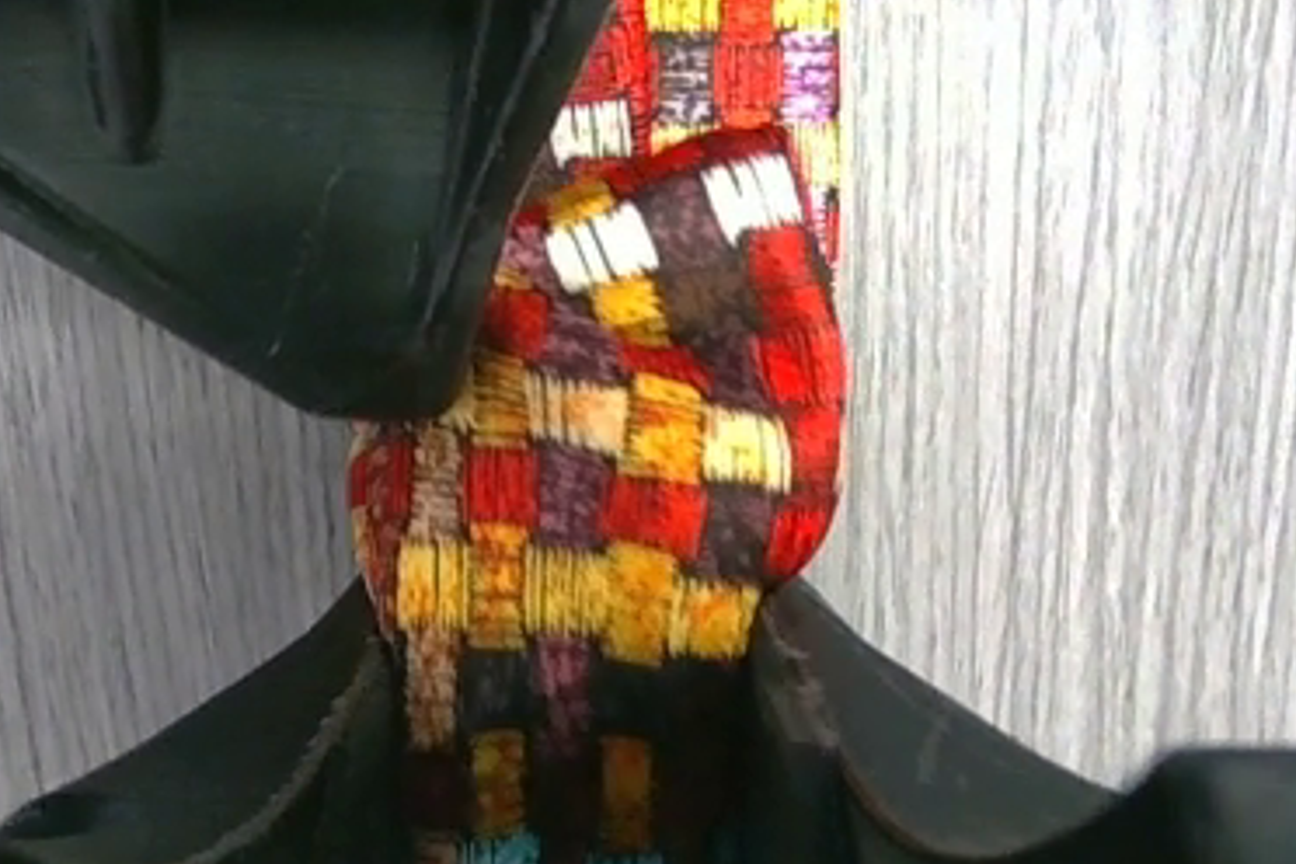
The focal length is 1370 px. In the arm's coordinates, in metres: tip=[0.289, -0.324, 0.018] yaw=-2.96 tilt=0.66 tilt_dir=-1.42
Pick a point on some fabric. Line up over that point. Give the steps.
Fabric: at (573, 538)
Spot straight below the gripper: (589, 554)
Gap right in the picture ≈ -0.001 m
Gap up in the picture ≈ 0.014 m
Picture right, in the arm's axes = (cos(yaw), sin(yaw)) = (cos(-2.96), sin(-2.96)) = (-0.984, -0.181)
Picture up, in the arm's axes = (-sin(yaw), cos(yaw)) = (0.181, -0.984)
Move = gap right × picture right + gap up × picture up = -0.001 × (-0.984, -0.181) + 0.014 × (0.181, -0.984) = (0.004, -0.014) m
Goal = tip + move = (0.289, -0.324) + (0.004, -0.014) = (0.293, -0.338) m
Distance to move = √(0.004² + (-0.014)²) = 0.015 m
Lined up before the move (within 0.02 m)? 0.015 < 0.02, so yes
